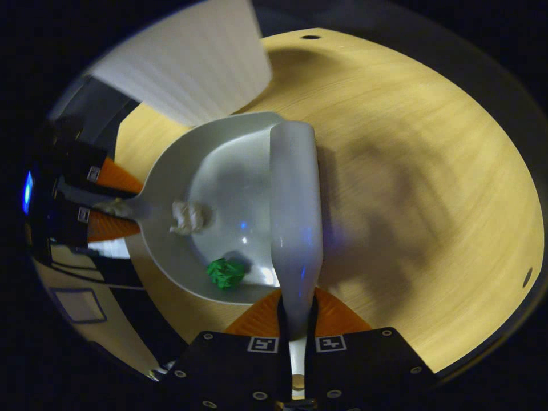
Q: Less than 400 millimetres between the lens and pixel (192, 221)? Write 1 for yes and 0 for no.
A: 1
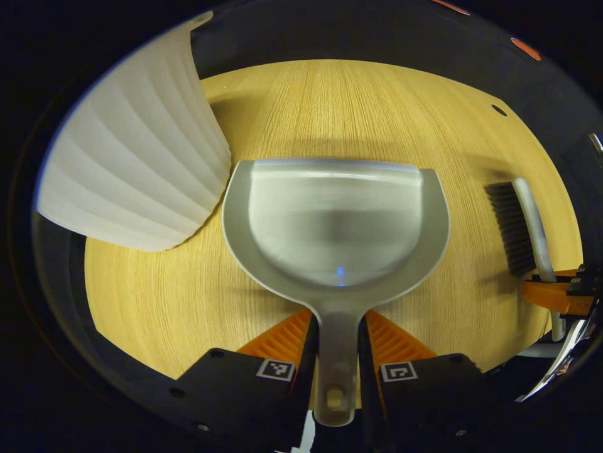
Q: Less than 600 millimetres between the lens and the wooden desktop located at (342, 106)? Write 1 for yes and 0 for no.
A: 1
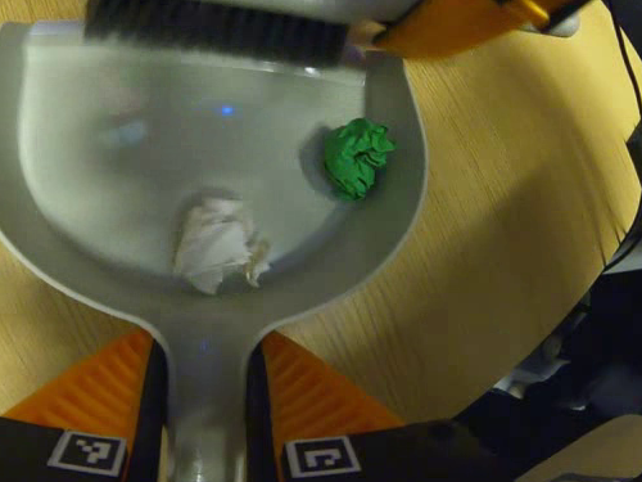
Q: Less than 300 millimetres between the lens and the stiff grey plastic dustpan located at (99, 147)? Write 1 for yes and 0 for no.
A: 1
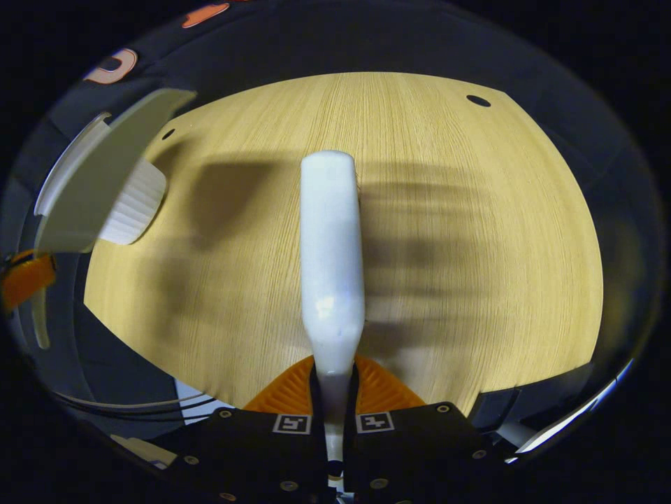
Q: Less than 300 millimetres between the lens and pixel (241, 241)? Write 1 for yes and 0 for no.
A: 1
